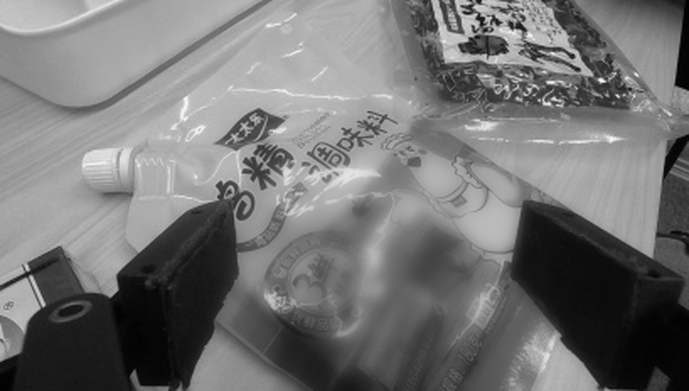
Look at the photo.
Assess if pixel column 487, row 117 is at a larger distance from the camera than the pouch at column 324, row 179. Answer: yes
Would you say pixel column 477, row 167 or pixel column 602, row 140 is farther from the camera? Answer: pixel column 602, row 140
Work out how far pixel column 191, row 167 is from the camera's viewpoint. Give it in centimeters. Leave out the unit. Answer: 16.7
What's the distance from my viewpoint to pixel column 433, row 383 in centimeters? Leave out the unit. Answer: 11.6
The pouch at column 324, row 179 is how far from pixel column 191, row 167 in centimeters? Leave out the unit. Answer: 6.2
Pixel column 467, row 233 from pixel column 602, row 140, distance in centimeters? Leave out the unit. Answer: 14.1
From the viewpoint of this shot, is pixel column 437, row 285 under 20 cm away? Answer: yes
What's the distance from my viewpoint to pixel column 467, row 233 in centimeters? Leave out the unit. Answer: 14.7
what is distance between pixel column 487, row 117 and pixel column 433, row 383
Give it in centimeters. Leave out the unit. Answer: 15.9
